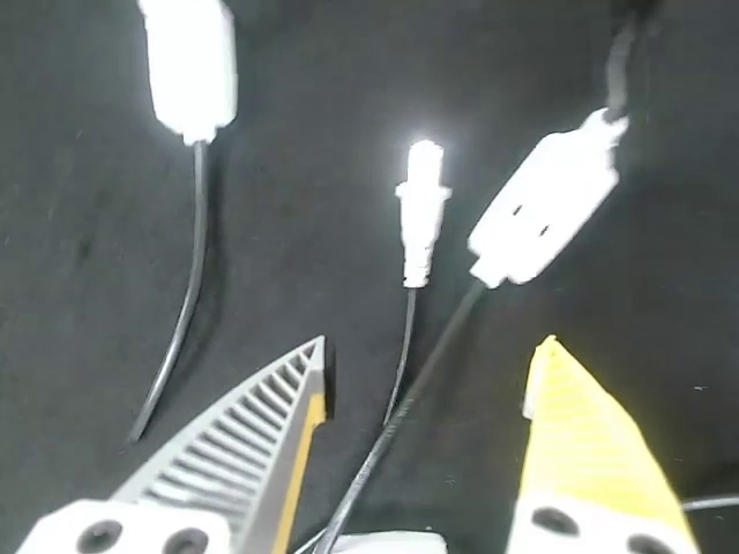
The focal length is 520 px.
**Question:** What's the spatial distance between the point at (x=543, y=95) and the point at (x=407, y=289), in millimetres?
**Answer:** 94

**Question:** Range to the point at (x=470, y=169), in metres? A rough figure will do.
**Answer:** 0.21

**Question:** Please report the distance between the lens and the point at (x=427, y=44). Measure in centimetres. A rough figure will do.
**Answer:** 22

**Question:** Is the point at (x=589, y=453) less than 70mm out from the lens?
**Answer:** Nope

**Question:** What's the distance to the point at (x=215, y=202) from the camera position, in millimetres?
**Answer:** 223

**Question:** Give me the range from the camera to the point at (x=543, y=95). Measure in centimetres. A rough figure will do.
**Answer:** 21

